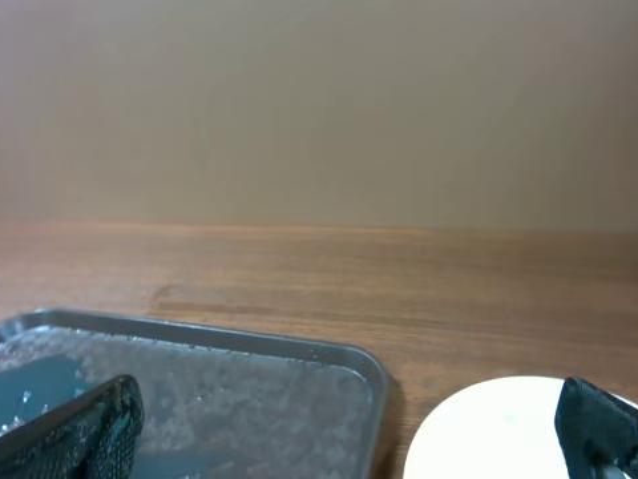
Could you work out the distance between point (x=351, y=79) and point (x=25, y=202), in inches? Roughly is fine. Tell me briefly.
=> That's roughly 23 inches.
distance from camera to the plates located at (x=493, y=433), in inches? Roughly is fine. Tell me briefly.
=> Roughly 11 inches from the viewpoint.
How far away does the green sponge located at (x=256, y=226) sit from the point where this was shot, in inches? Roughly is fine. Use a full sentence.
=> I don't see the green sponge anywhere in the frame.
